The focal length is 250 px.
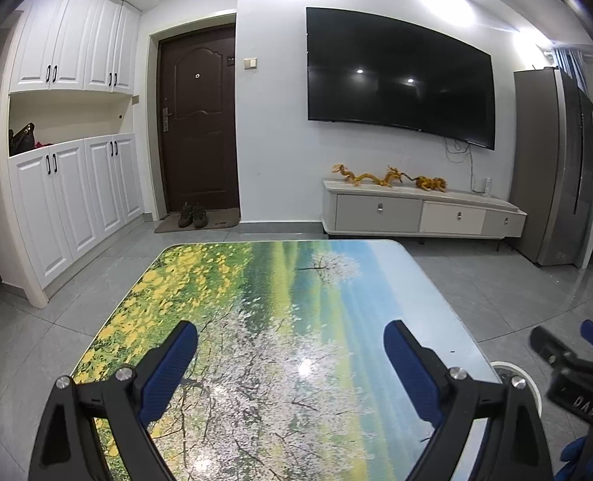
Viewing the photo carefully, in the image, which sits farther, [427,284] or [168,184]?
[168,184]

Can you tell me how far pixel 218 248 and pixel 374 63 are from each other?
1.56 meters

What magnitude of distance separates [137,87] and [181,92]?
480 mm

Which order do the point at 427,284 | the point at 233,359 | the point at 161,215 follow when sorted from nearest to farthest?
1. the point at 233,359
2. the point at 427,284
3. the point at 161,215

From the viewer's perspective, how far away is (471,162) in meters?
1.57

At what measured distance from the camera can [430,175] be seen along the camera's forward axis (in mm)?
1639

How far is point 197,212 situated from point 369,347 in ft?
6.54

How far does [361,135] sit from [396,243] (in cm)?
123.7

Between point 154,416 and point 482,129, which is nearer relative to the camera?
point 154,416

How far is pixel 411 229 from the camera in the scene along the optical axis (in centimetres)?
150.9

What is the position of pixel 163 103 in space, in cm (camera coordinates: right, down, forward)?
(-134.4, -143.1, 195.9)

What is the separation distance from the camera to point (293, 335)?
1.019 ft

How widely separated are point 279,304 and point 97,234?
1910 mm

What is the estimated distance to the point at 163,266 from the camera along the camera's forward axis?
47.6 cm

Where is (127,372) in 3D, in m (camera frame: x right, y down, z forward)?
(-0.058, 0.044, 0.060)

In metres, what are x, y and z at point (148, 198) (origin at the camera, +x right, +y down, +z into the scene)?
(-1.485, -0.440, 2.133)

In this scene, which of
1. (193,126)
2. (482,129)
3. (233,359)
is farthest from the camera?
(193,126)

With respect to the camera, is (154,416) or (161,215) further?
(161,215)

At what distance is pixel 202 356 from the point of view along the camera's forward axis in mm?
271

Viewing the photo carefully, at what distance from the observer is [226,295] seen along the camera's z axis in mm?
390

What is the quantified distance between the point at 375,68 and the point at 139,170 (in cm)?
223.7

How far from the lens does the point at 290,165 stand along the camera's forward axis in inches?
65.01

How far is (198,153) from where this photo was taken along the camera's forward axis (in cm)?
218.3
